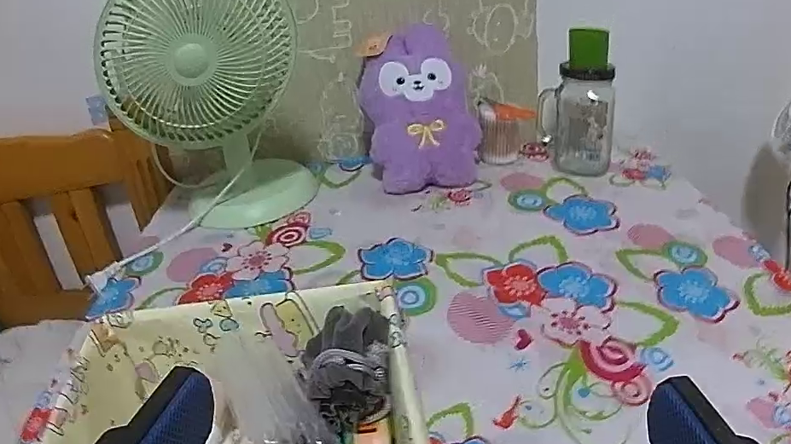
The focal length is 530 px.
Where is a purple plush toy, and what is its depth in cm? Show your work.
Pixel: (420, 109)
Opposite edges: (366, 117), (469, 99)
Span in pixels = sqrt((469 - 366)^2 + (117 - 99)^2) = 105 px
True span ≈ 13.1 cm
Depth = focal length * true span / span in pixels = 530 * 13.1 / 105 = 66.1 cm
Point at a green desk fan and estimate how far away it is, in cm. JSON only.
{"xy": [196, 62], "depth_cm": 45.6}
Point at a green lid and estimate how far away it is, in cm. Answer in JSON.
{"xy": [588, 49], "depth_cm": 59.8}
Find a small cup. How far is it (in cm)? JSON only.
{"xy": [501, 130], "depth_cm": 68.8}
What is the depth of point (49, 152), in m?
0.655
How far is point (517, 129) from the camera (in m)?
0.700
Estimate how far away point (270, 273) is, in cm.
50.7
